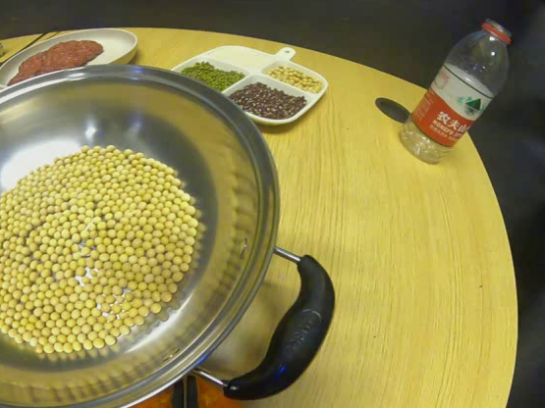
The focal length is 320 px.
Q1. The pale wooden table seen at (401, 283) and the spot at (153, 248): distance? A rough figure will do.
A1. 19 centimetres

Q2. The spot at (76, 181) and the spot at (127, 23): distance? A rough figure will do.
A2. 50 centimetres

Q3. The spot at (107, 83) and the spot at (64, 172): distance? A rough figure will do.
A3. 8 centimetres

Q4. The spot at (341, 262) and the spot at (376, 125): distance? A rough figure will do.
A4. 23 centimetres

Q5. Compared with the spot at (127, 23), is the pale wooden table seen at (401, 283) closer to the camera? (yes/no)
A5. yes

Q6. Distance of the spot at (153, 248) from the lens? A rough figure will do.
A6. 18 centimetres

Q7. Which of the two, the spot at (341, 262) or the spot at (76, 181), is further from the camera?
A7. the spot at (341, 262)

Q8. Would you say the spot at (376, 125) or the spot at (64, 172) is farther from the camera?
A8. the spot at (376, 125)

